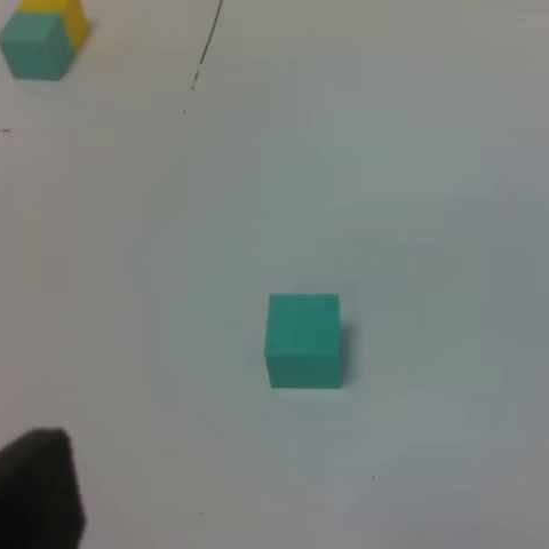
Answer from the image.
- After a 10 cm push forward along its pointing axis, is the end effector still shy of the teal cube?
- yep
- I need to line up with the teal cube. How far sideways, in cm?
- left 1.3 cm
